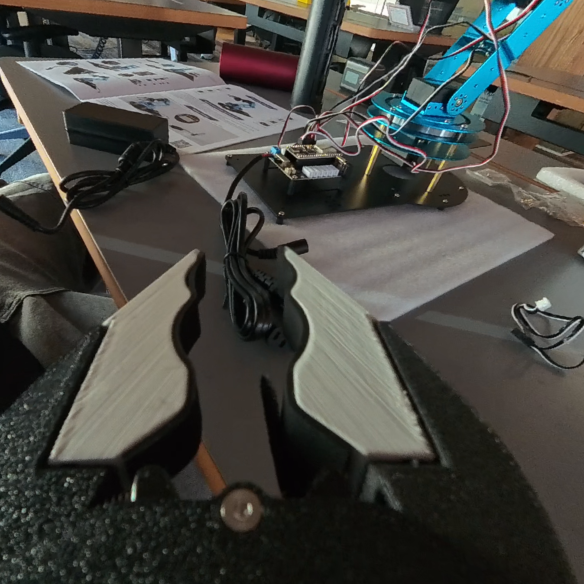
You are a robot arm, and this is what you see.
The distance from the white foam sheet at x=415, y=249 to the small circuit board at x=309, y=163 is 12.9 centimeters.
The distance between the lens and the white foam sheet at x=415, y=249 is 33.2 centimeters.
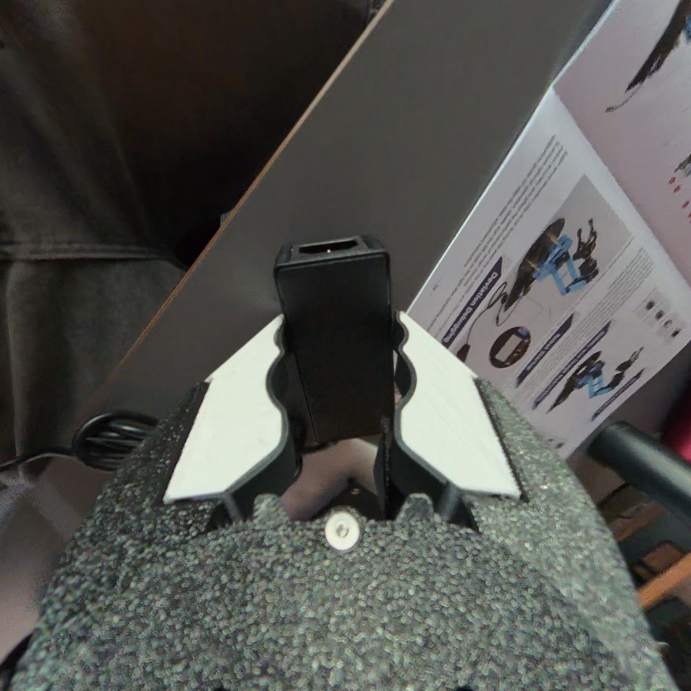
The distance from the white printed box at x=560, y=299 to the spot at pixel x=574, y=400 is 12.5 centimeters.
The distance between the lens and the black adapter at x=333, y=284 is 11.7 centimeters.
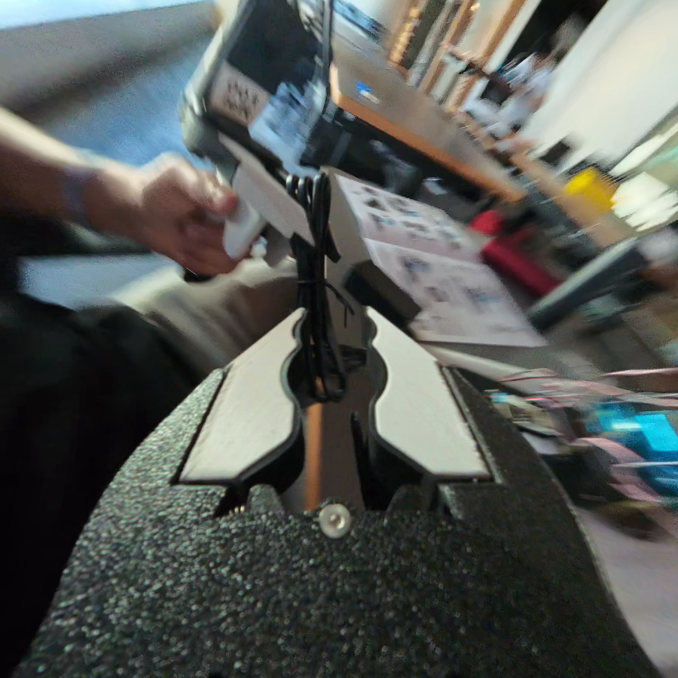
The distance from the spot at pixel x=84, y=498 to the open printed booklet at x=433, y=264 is 52.6 centimeters.
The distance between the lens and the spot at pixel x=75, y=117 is 147.1 centimeters.
